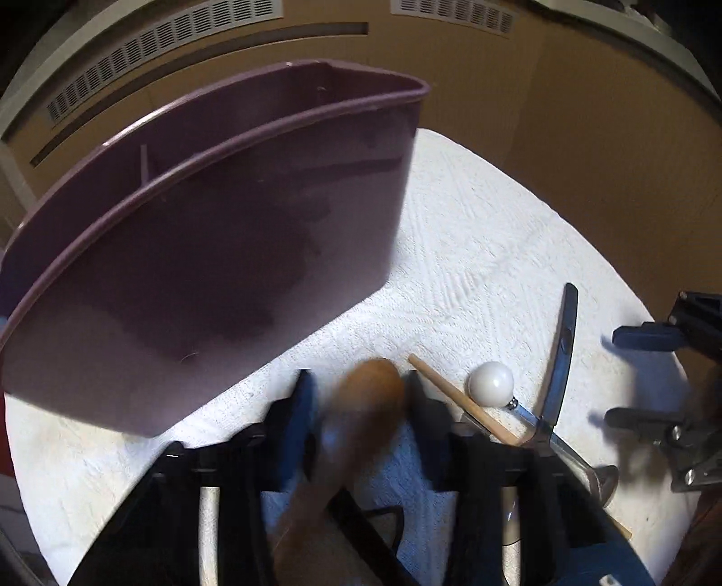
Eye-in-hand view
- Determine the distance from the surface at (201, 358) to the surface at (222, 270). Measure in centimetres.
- 4.2 centimetres
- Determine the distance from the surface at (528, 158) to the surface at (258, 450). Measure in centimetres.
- 82.1 centimetres
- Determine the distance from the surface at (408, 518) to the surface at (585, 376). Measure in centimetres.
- 13.1 centimetres
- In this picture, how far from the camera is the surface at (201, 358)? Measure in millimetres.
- 91 millimetres
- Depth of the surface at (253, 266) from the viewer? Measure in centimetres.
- 7.7 centimetres
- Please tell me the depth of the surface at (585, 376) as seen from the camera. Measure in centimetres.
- 12.5 centimetres
